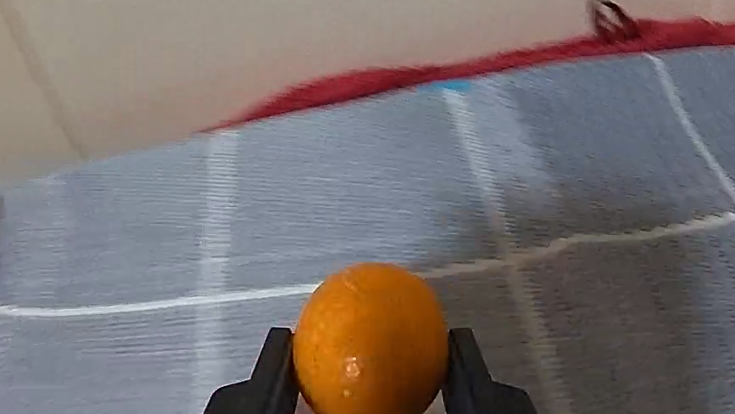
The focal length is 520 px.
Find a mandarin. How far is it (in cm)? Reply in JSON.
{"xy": [368, 350], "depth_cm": 9.2}
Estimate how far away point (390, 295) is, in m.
0.100
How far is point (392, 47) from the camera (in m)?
0.250
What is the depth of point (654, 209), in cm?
15.0
